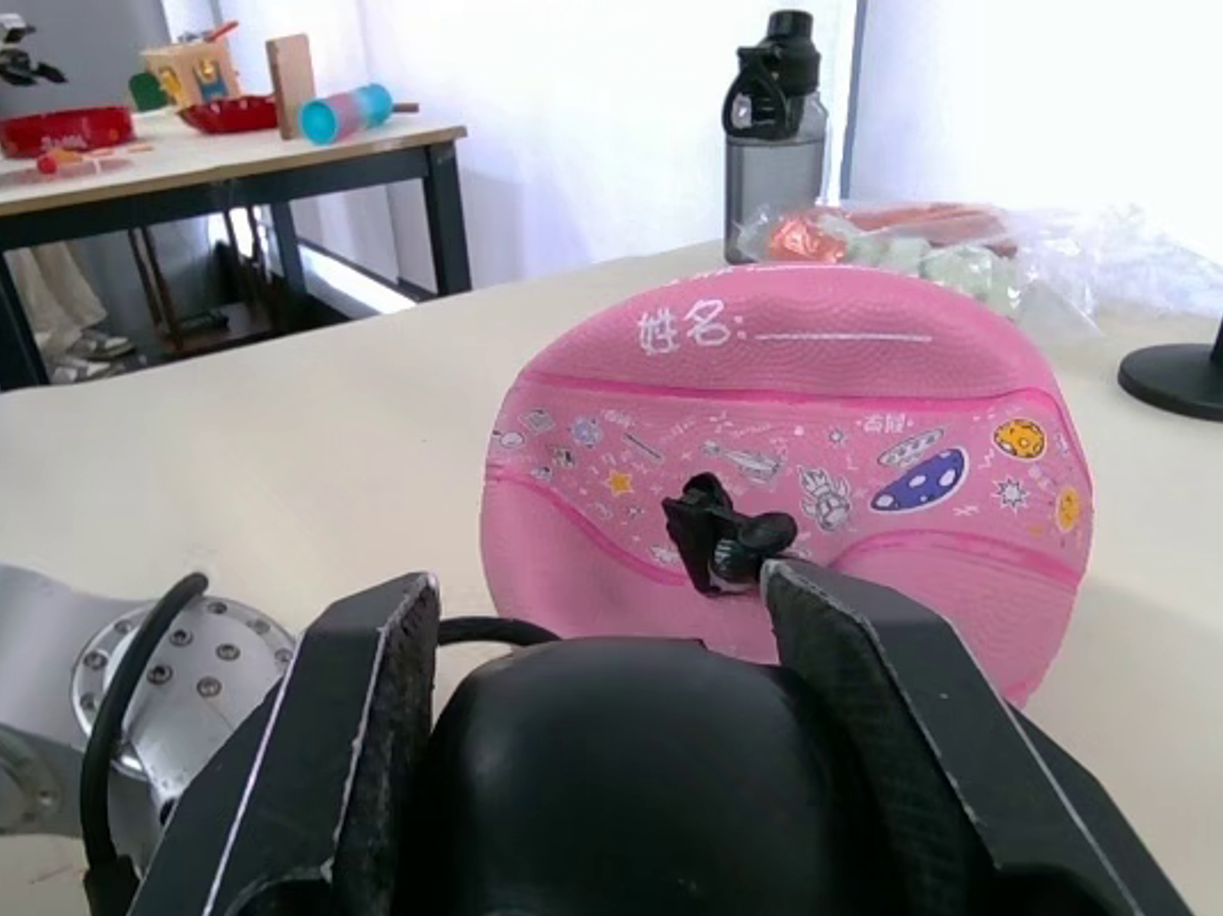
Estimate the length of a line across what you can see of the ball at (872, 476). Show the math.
Physical span ≈ 16.2 cm
Endpoints: (498, 419), (1093, 510)
Apparent span = √((1093 - 498)² + (510 - 419)²) = 602 px
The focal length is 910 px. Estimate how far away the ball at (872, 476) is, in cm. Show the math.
Depth = focal length × physical span / apparent span = 910 × 16.2 / 602 = 24.5 cm
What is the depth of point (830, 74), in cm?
84.1
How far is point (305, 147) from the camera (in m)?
1.317
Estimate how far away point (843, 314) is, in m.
0.246
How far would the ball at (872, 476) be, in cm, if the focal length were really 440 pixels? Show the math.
Depth = focal length × physical span / apparent span = 440 × 16.2 / 602 = 11.8 cm
